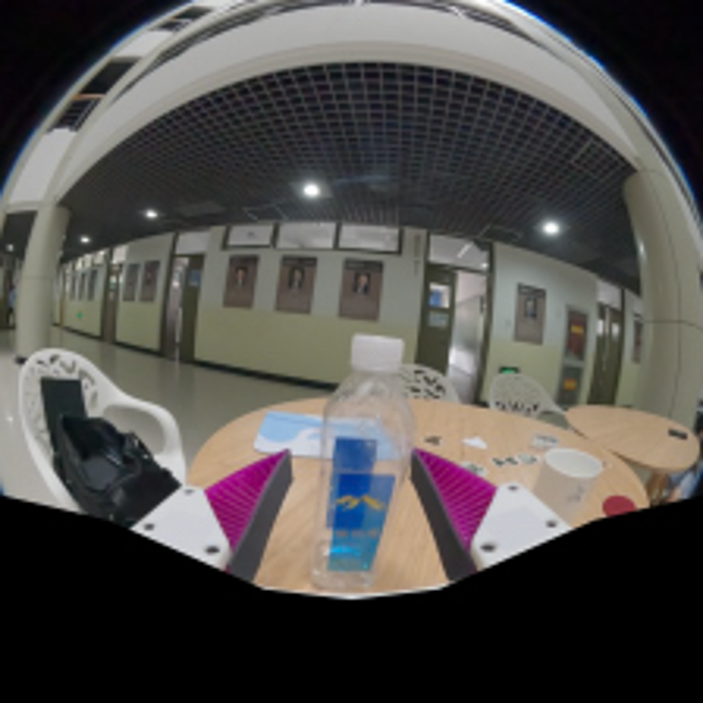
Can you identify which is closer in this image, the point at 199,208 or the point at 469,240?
the point at 199,208

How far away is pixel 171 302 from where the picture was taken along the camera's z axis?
452.1cm

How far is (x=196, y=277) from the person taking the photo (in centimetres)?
442.7

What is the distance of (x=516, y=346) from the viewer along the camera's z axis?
154.43 inches

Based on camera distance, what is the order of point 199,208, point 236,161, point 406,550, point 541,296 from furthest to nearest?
point 541,296
point 199,208
point 236,161
point 406,550

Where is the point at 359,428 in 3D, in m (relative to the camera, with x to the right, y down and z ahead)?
(0.004, 0.046, 0.159)

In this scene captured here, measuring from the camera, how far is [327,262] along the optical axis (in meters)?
4.180

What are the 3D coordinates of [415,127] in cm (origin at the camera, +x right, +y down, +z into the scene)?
(48.8, -170.8, 152.1)

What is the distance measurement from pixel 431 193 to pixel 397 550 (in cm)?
322.5

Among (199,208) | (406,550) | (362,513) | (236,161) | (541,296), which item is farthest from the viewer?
(541,296)

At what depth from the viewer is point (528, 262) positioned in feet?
12.251

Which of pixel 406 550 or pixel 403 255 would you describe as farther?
pixel 403 255

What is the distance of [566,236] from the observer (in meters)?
2.664

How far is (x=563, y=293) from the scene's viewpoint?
368.3cm

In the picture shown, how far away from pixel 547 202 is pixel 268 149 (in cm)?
291.7

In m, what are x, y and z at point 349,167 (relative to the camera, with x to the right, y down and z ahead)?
(-0.020, -1.834, 2.319)

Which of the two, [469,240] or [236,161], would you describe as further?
[469,240]

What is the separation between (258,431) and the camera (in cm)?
52.0

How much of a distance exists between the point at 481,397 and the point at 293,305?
11.074 ft

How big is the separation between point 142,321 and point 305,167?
186.50 inches

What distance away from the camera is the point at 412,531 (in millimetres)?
261

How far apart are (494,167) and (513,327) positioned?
9.143ft

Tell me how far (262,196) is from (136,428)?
10.071 feet
